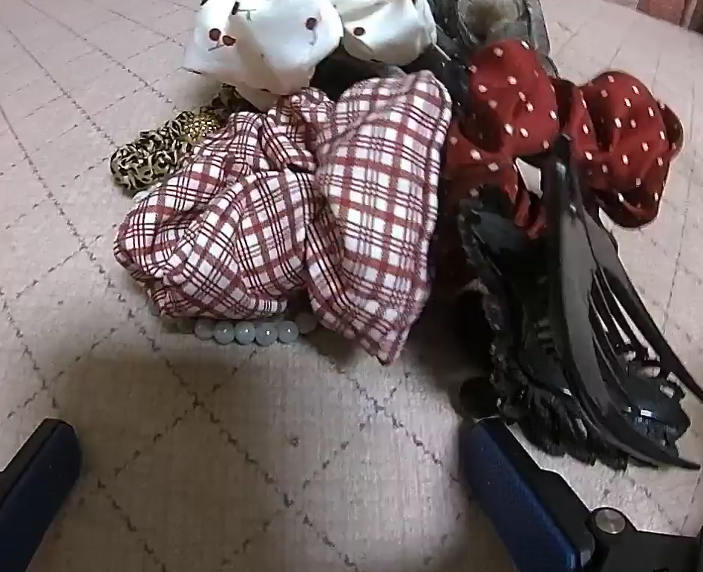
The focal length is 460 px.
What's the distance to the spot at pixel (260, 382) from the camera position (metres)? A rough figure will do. 0.14 metres
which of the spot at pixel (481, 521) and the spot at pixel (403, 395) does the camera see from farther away The spot at pixel (403, 395)
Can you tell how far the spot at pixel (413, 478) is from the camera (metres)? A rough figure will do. 0.13 metres
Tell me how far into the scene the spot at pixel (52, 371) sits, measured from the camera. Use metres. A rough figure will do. 0.13 metres
